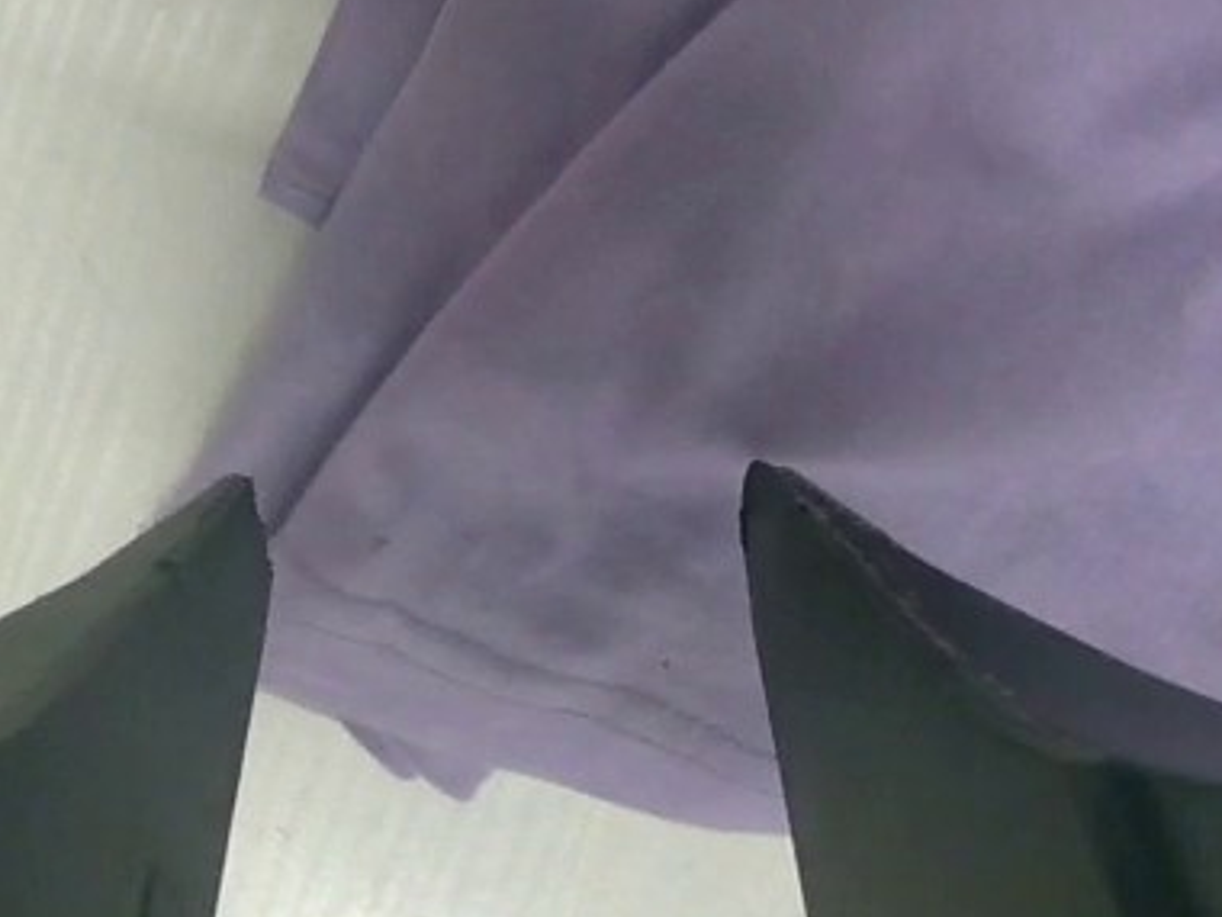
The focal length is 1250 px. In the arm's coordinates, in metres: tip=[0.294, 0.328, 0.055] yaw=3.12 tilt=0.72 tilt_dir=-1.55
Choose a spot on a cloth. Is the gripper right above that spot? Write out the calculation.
Cloth: at (930, 53)
Where the gripper would land: (508, 467)
Gap right in the image ≈ 0.050 m
Gap up in the image ≈ 0.053 m
Image right, in the arm's axes = (cos(yaw), sin(yaw)) = (cos(3.12), sin(3.12)) = (-1.000, 0.022)
Image up, in the arm's axes = (-sin(yaw), cos(yaw)) = (-0.022, -1.000)
Move = gap right × image right + gap up × image up = 0.050 × (-1.000, 0.022) + 0.053 × (-0.022, -1.000) = (-0.051, -0.052) m
Target = tip + move = (0.294, 0.328) + (-0.051, -0.052) = (0.243, 0.276) m
Distance to move = √((-0.051)² + (-0.052)²) = 0.073 m
Lined up (within 0.02 m)? 0.073 ≥ 0.02, so no
